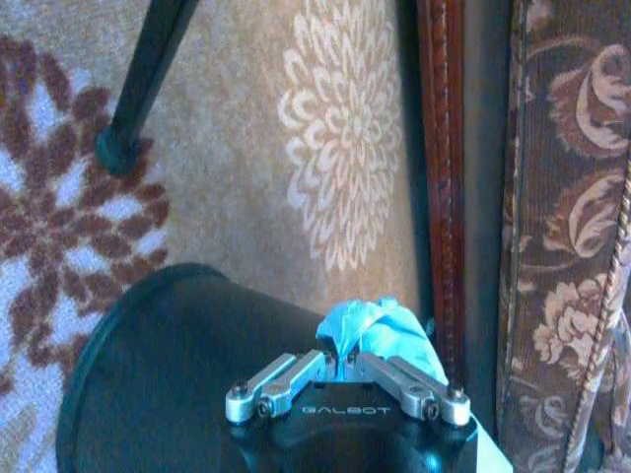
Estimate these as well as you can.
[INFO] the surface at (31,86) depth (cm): 24.3
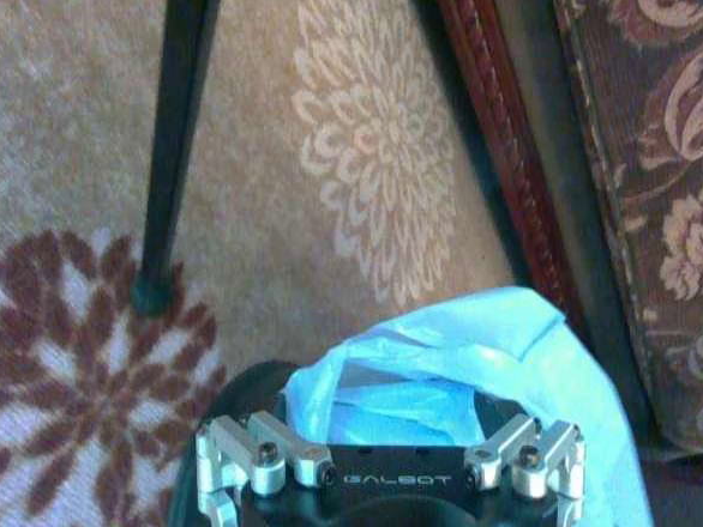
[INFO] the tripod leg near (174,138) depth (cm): 20.6
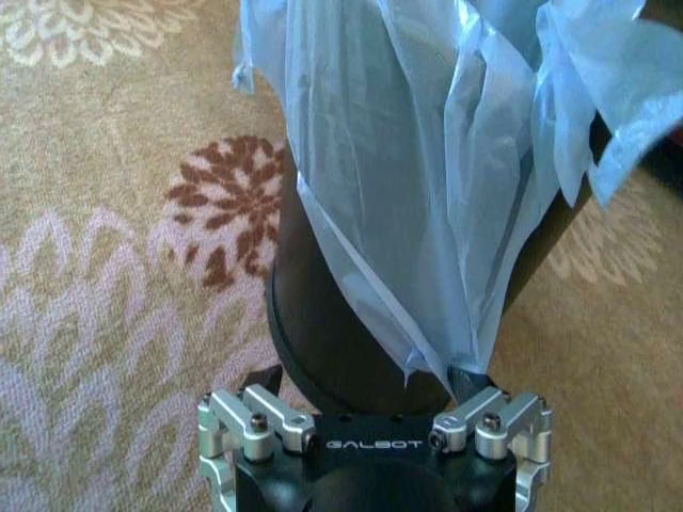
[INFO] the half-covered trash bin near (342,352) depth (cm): 27.2
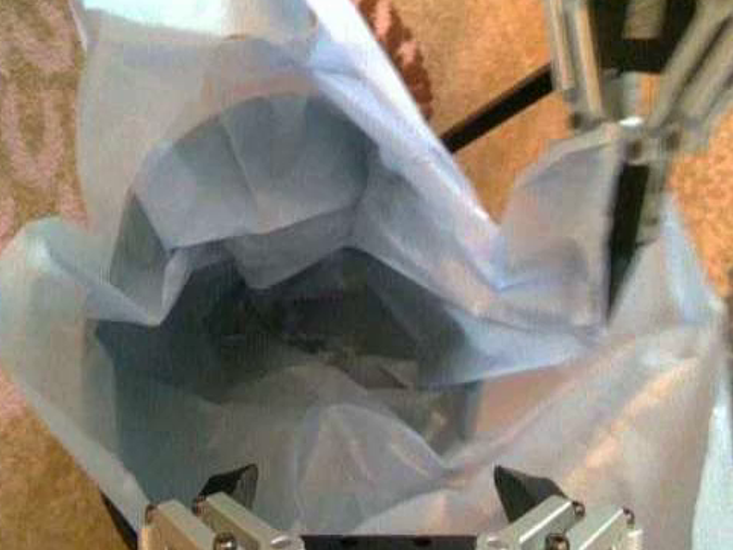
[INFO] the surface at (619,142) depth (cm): 19.1
